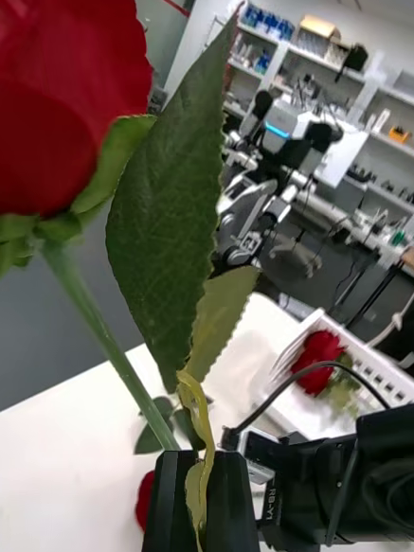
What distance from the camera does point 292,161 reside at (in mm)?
2003

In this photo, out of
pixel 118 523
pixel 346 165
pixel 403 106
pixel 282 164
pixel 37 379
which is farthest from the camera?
pixel 403 106

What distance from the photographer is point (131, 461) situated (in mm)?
472

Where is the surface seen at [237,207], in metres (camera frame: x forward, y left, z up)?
(2.075, -0.168, 0.381)

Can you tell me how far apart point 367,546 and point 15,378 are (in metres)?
1.335

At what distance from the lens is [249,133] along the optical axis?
2.167 meters

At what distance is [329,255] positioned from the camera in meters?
4.288

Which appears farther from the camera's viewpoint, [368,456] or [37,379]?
[37,379]

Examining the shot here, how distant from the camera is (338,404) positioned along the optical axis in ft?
2.333

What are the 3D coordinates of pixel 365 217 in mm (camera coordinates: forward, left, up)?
(2961, -1261, 470)

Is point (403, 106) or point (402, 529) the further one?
point (403, 106)

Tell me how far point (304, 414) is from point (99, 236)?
2171 mm

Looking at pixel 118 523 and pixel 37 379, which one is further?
pixel 37 379

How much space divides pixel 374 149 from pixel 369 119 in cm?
40.2

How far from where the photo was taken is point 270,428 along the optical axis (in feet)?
2.050

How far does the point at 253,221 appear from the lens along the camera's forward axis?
2.209 metres

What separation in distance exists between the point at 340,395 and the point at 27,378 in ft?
4.040

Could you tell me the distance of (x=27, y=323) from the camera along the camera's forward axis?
1676mm

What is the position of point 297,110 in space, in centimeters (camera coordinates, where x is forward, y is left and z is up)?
(192.5, -46.7, 86.3)

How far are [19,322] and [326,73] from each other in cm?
523.2

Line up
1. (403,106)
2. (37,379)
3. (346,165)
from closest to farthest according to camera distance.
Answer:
1. (37,379)
2. (346,165)
3. (403,106)

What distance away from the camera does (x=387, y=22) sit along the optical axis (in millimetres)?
4720

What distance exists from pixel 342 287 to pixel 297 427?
309.7 centimetres
